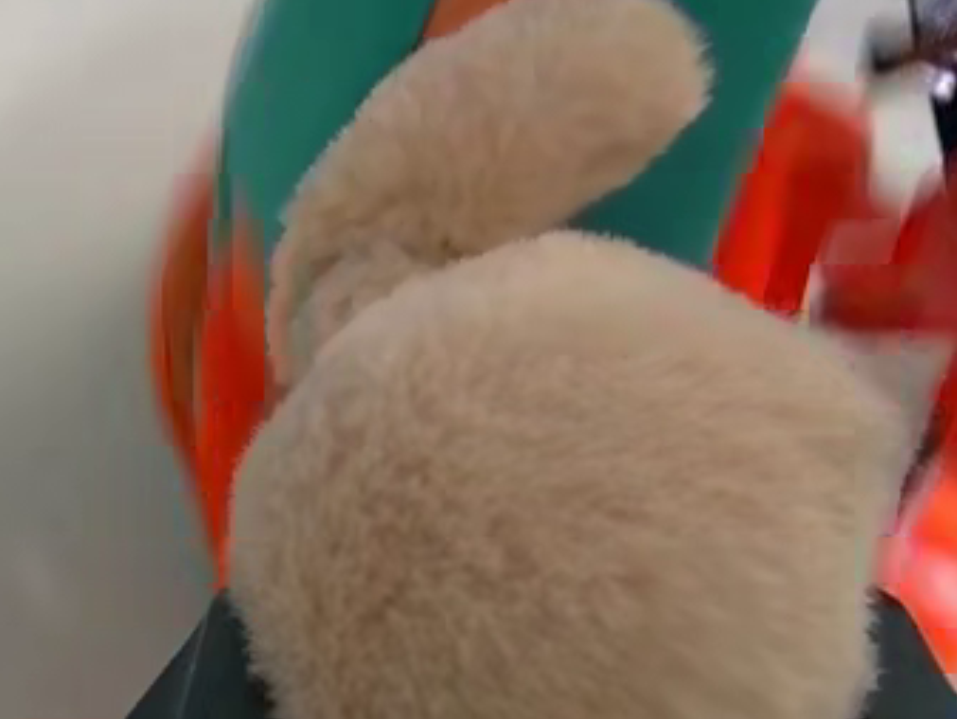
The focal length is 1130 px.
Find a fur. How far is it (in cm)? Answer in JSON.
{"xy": [560, 663], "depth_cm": 6.1}
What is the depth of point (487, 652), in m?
0.06
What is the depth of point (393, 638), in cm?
6.3
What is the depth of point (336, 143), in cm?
9.9
